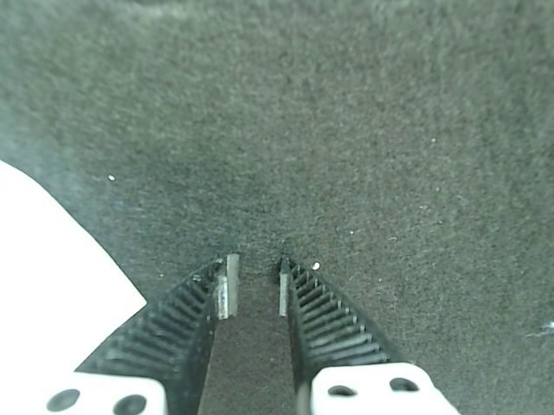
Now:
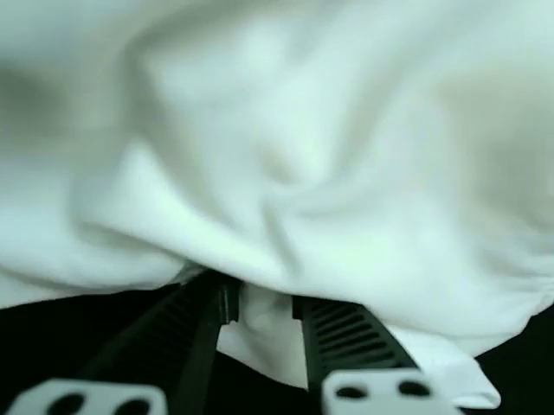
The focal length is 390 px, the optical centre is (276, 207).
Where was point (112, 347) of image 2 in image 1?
on the gripper
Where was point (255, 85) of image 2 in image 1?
out of view
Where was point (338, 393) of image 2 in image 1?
on the gripper
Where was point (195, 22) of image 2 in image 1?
out of view
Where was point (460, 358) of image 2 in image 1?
out of view
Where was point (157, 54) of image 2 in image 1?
out of view
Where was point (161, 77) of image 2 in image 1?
out of view
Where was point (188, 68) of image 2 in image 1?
out of view
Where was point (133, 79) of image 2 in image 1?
out of view
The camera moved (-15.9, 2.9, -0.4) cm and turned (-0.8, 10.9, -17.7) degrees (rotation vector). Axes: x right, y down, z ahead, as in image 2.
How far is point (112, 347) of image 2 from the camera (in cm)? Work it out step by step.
Match in image 1: it moves with the camera, so can't triangulate
Estimated depth: about 10.3 cm
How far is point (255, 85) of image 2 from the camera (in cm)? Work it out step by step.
Match in image 1: out of view, so can't triangulate
Estimated depth: about 12.6 cm
